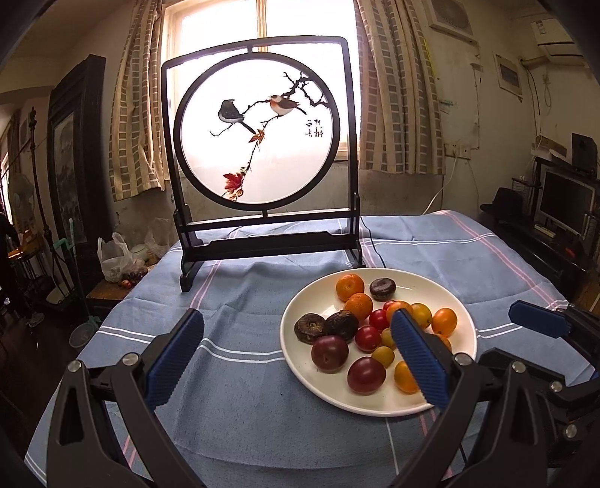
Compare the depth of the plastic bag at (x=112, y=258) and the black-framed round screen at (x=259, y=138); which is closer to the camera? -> The black-framed round screen
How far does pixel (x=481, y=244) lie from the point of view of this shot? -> 0.454 meters
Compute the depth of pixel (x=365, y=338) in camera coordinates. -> 0.246 meters
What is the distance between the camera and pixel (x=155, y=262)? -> 1.092 meters
